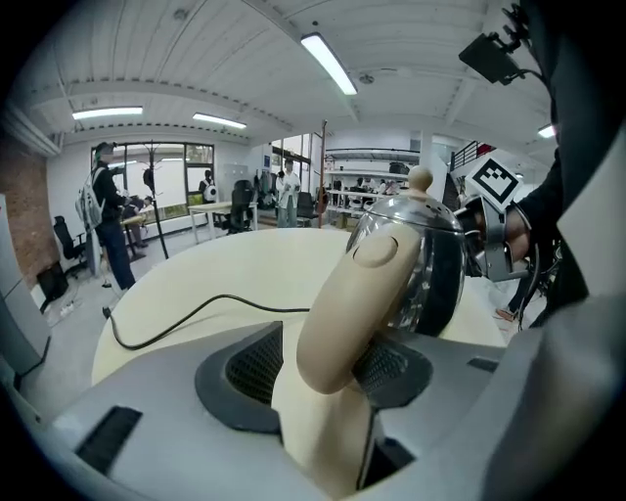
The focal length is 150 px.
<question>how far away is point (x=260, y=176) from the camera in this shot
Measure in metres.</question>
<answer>4.919 metres</answer>
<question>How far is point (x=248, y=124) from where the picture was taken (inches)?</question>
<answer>119.4 inches</answer>
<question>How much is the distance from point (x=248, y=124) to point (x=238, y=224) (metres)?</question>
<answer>3.077 metres</answer>
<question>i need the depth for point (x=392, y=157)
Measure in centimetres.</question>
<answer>244.2 centimetres</answer>
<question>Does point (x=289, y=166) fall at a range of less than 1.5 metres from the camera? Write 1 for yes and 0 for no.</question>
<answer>0</answer>
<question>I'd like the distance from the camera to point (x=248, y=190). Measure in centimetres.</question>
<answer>221.0 centimetres</answer>
